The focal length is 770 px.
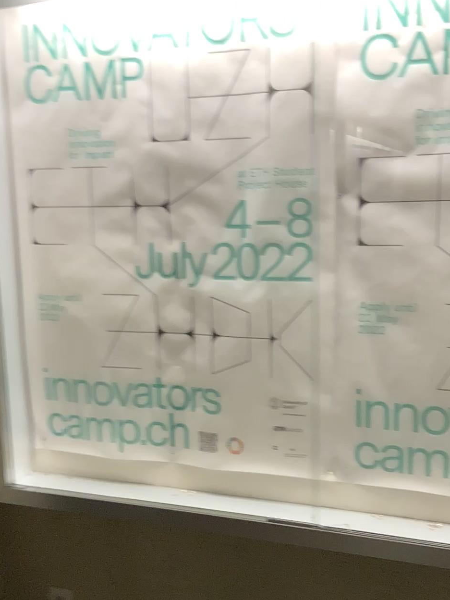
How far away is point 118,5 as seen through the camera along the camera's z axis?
6.48ft

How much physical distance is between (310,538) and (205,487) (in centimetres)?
34

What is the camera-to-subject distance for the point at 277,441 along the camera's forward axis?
1991mm

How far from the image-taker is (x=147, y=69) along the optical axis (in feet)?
6.61

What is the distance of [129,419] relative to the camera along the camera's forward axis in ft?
7.09

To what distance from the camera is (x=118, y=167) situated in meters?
2.08

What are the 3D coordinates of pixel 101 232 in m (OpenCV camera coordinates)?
(-0.34, -0.18, 2.12)

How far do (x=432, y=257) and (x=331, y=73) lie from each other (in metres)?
0.49

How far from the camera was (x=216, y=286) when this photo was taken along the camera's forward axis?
79.1 inches

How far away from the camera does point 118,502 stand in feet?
6.91

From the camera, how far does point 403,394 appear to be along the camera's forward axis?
1846mm

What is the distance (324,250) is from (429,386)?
416mm

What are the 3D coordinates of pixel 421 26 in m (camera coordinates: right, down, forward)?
(0.44, -0.61, 1.74)

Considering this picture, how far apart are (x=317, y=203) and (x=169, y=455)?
31.8 inches

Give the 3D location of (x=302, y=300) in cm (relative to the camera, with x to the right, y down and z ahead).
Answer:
(19, 0, 192)

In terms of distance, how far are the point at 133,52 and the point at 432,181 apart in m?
0.84

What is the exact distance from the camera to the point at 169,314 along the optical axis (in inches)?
81.5

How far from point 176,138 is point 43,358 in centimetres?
75
